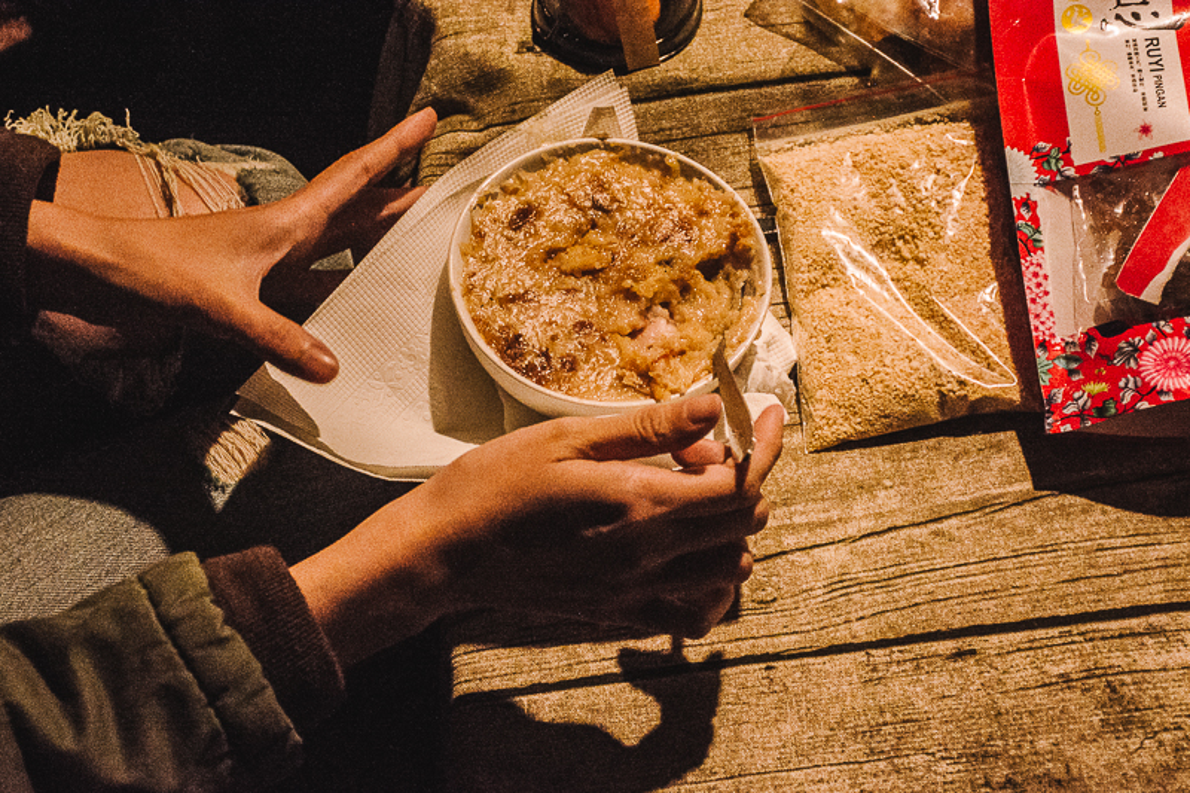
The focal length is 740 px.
The true width of the plastic bag at pixel (891, 259) is 3.8 inches.
The width of the white bowl at pixel (548, 395) is 4.5 inches.
The distance from the bowl of food at pixel (607, 275) to the white paper napkin at pixel (415, 328) is 3.2 inches.
For the bowl of food at pixel (607, 275), the width is 4.9 inches.
